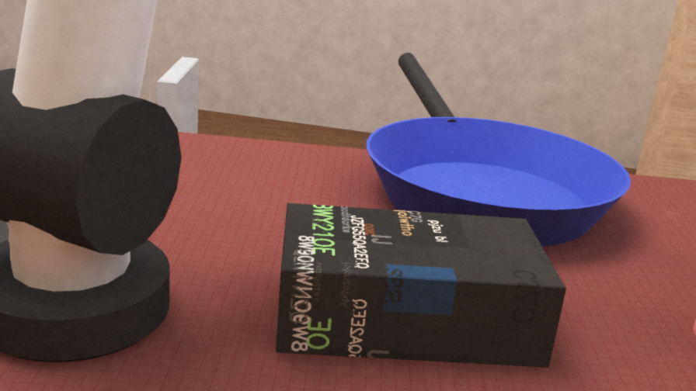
<question>What depth would a depth sensor at the camera report for the pan at (493, 168)?</question>
<answer>81.9 cm</answer>
<question>What depth would a depth sensor at the camera report for the surface at (353, 232)?</question>
<answer>51.9 cm</answer>
<question>What depth would a depth sensor at the camera report for the surface at (523, 292)?</question>
<answer>47.4 cm</answer>
<question>What depth would a depth sensor at the camera report for the box at (415, 287)?</question>
<answer>47.0 cm</answer>
<question>What depth would a depth sensor at the camera report for the surface at (8, 337)?</question>
<answer>44.9 cm</answer>
